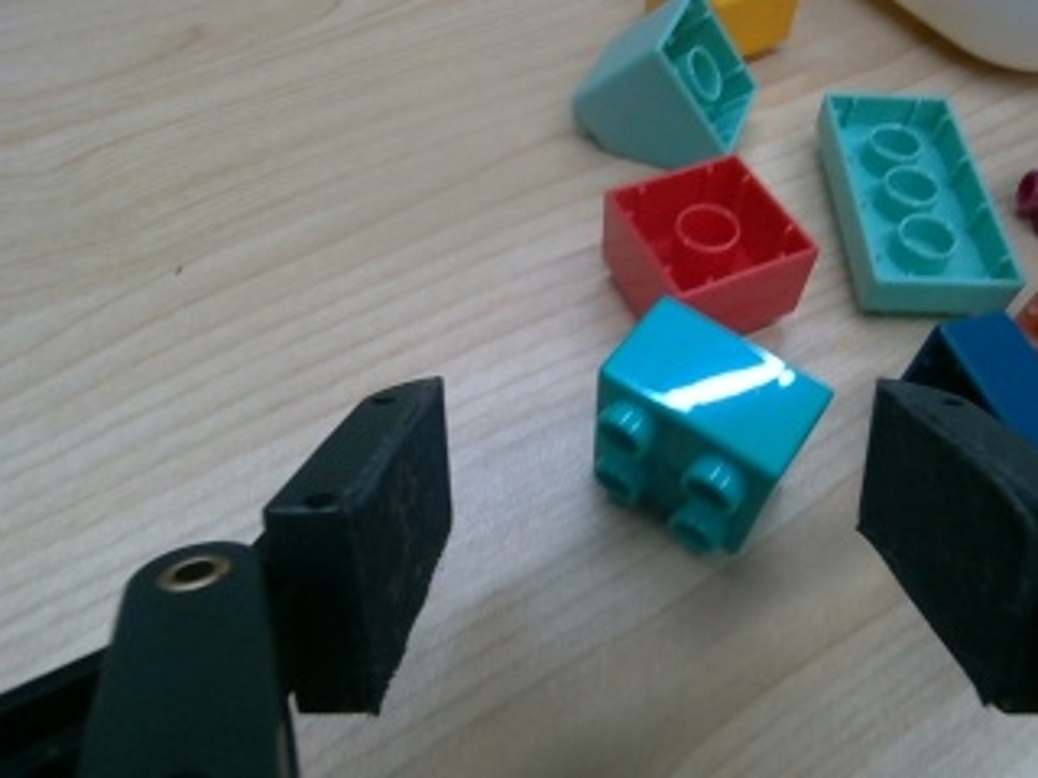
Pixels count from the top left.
(1) Does the teal toy brick seen at <708, 410> measure under 5.6 centimeters across?
Solution: Yes
(2) When the teal toy brick seen at <708, 410> is the comparison point, does the turquoise brick seen at <663, 92> sit closer to the camera or farther from it?
Solution: Farther
(3) Regarding the picture, is the turquoise brick seen at <663, 92> down or up from the teal toy brick seen at <708, 410>?
Solution: Up
